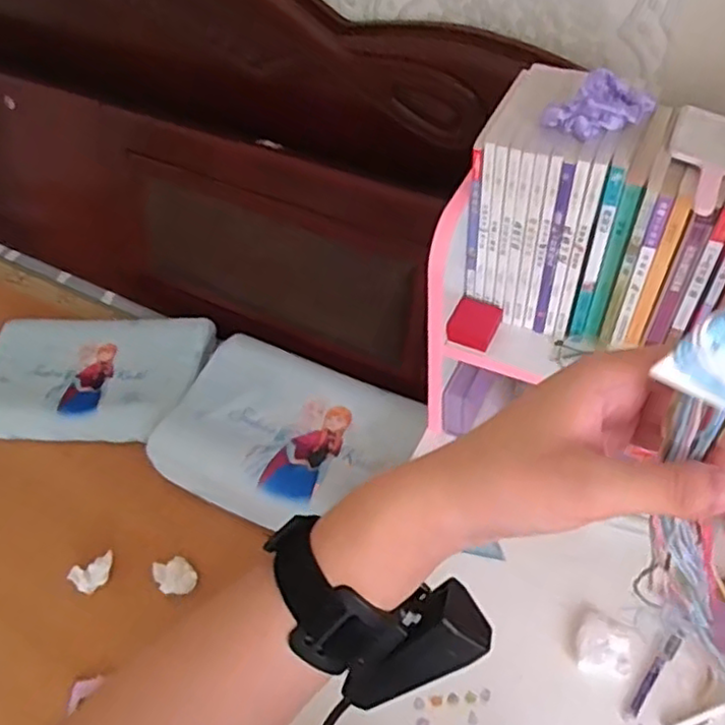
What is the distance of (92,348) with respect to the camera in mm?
1315

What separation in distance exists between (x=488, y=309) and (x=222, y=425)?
0.530 metres

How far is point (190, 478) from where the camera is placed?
3.645 ft

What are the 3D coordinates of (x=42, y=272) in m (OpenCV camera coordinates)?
(-0.802, -0.226, 1.696)

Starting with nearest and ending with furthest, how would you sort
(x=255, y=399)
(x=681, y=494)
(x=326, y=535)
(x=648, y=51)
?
1. (x=681, y=494)
2. (x=326, y=535)
3. (x=648, y=51)
4. (x=255, y=399)

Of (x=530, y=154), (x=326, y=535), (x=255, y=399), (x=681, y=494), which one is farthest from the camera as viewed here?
(x=255, y=399)

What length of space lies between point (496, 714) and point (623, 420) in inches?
22.85

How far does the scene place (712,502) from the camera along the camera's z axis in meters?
0.218

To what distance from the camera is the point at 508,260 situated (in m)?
0.758

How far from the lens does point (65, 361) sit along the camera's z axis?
4.301 feet

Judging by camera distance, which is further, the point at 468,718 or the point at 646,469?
the point at 468,718

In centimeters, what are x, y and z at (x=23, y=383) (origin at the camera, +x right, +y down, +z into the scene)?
(-64.4, 4.1, 128.5)

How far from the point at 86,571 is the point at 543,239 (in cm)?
81.1

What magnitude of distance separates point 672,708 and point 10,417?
116.2 centimetres

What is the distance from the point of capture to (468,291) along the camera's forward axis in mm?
813

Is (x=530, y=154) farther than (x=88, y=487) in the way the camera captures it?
No

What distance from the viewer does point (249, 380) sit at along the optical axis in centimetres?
116.0

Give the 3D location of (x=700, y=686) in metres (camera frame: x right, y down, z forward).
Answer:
(0.357, 0.343, 0.705)

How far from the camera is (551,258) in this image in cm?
72.2

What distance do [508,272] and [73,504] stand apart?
909mm

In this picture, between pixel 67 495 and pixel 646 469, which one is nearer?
pixel 646 469

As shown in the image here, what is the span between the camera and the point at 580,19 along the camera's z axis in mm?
799

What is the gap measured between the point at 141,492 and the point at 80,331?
0.363 metres
